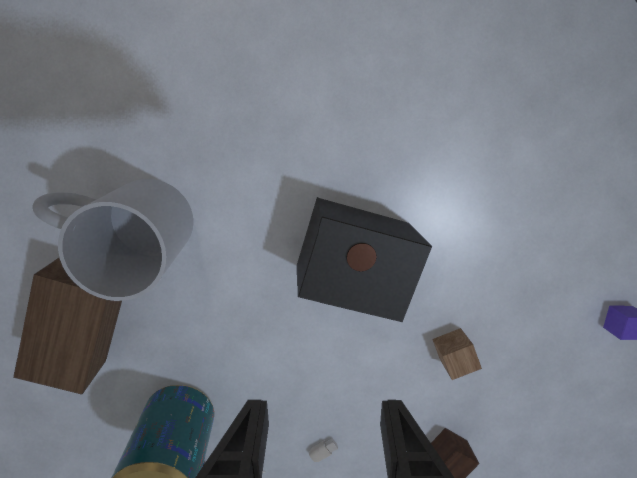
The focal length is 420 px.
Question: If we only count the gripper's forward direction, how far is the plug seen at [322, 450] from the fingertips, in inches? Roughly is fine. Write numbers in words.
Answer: Nine inches.

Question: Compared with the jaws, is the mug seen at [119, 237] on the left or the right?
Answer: Left.

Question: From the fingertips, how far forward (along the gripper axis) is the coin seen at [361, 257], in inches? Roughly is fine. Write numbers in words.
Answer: Eight inches.

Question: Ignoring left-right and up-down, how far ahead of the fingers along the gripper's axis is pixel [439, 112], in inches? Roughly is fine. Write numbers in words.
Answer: Twelve inches.

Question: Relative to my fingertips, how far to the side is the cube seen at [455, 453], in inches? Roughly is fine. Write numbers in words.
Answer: Right by six inches.

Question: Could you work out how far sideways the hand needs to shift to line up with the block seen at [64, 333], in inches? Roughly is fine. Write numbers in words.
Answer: Left by nine inches.

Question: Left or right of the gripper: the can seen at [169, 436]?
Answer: Left.

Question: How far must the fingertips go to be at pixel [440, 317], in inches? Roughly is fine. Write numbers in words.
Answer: Thirteen inches.

